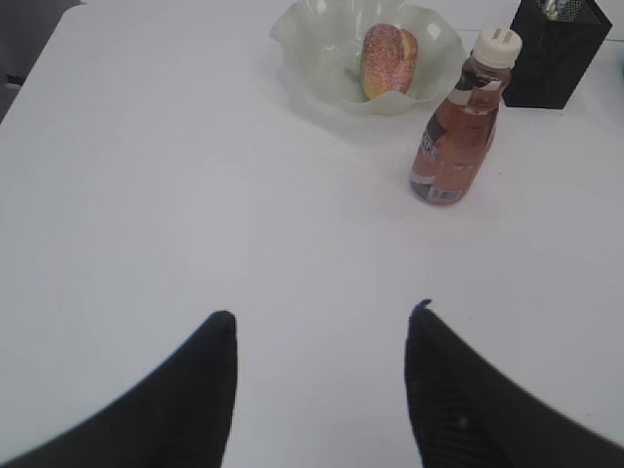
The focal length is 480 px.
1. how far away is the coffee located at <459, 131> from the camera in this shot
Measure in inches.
15.5 in
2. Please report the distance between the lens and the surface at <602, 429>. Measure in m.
0.344 m
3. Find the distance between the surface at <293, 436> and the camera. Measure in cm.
32.2 cm
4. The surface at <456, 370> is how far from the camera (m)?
0.089 m
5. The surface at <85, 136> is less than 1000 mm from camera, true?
yes
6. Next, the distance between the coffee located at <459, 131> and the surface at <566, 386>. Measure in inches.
8.3 in
